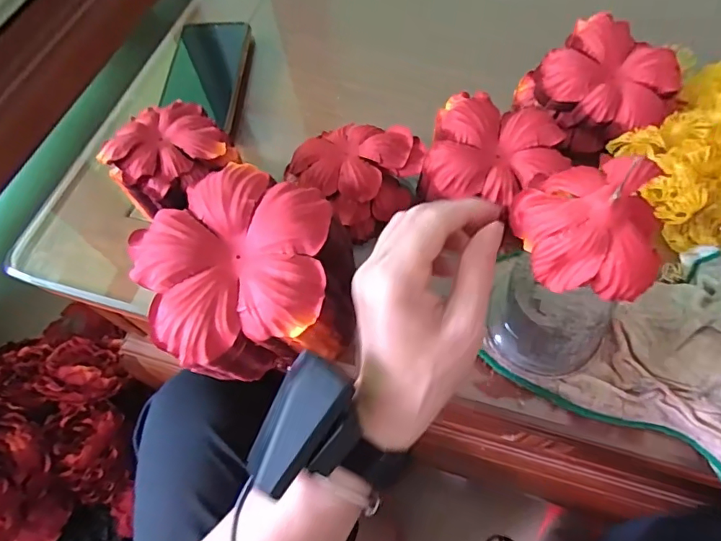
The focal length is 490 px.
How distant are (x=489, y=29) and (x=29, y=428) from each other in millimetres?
1470

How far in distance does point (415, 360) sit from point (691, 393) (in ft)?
0.709

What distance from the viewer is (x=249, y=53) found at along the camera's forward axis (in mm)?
525

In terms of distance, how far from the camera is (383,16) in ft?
6.918

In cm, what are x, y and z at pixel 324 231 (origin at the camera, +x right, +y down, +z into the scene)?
(-2.3, -2.5, 31.9)

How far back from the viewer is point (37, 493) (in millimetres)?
693

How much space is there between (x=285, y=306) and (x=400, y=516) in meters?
0.586

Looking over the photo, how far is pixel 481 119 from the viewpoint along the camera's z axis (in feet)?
1.289

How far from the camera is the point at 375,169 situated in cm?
40.0

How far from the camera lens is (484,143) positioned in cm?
39.5

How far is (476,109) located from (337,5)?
1.912 meters

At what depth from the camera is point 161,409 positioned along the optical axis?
0.482 metres

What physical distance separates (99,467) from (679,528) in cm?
70.9

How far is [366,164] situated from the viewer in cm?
40.3

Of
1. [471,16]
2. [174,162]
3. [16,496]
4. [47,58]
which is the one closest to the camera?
[174,162]

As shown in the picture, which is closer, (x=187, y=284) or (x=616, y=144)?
(x=187, y=284)

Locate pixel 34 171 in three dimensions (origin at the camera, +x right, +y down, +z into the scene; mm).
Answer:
(-576, -176, 920)

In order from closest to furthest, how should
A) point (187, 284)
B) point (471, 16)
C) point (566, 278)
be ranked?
point (566, 278), point (187, 284), point (471, 16)

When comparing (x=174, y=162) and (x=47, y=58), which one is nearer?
(x=174, y=162)

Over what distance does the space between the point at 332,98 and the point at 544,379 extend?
7.116 feet

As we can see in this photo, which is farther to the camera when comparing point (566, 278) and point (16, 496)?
point (16, 496)

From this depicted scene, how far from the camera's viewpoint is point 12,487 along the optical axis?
674mm

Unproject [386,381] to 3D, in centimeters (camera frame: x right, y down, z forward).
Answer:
(1.4, 5.8, 25.8)
